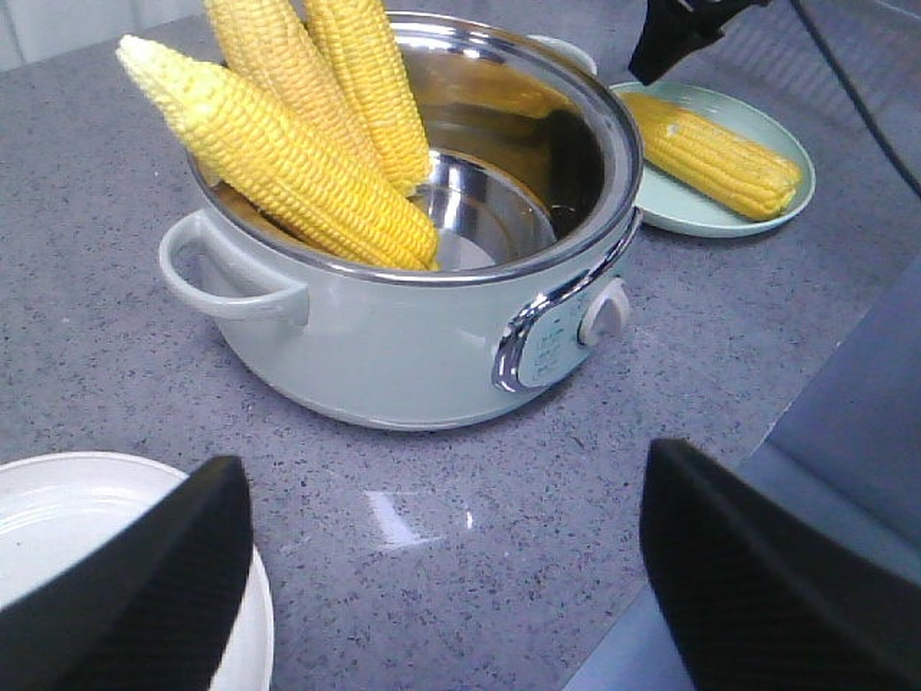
To slide the pale plate at (x=65, y=503) toward the centre of the photo, which side of it should you push on, left or right? Format: JSON
Answer: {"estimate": "left"}
Seen from the camera, to align the gripper with the corn, should I move the corn right or left? Format: JSON
Answer: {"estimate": "right"}
Measuring x from the photo's centre, increasing to the left, is the corn's horizontal error negative or positive? Format: JSON
Answer: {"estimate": "positive"}
The pale plate at (x=65, y=503) would linger in the frame longest under a pan in which direction, left or right? Format: JSON
Answer: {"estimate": "left"}
